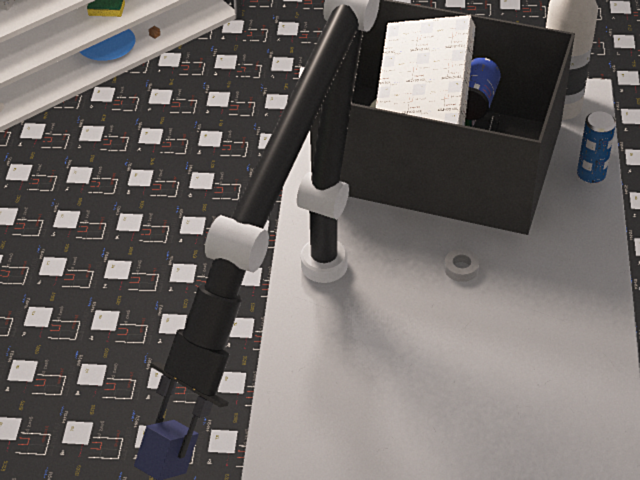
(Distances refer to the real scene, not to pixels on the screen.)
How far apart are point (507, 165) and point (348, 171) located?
29.4 cm

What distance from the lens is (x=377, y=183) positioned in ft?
7.936

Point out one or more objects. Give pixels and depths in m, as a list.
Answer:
- block [164,450]: 1.875 m
- book [427,68]: 2.389 m

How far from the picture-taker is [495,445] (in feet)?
6.861

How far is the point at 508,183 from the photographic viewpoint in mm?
2319

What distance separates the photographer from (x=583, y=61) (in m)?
2.503

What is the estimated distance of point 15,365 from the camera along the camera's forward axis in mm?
3185

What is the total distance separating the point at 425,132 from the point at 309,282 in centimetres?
32.1

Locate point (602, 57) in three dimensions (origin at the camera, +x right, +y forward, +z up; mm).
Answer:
(812, 3918, 524)

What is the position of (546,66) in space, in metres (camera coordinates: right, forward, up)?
(0.414, 2.493, 0.317)

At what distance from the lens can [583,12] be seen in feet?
7.952

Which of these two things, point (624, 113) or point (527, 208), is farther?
point (624, 113)

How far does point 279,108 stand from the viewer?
12.434 feet

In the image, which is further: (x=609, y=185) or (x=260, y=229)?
(x=609, y=185)

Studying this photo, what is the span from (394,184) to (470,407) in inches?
18.13

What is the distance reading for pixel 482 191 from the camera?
2352 mm

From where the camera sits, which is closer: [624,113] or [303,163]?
[303,163]

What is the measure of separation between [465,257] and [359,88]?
0.489 meters
